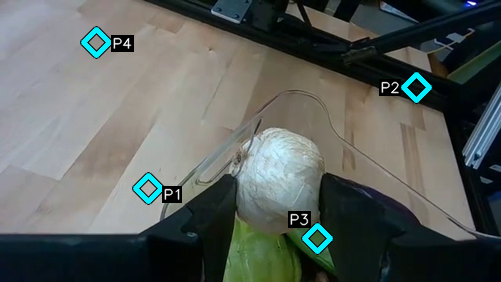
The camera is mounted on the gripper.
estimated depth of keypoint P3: 190 millimeters
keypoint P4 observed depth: 337 millimeters
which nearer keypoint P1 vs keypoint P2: keypoint P1
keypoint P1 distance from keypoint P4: 228 millimeters
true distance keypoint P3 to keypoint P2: 376 millimeters
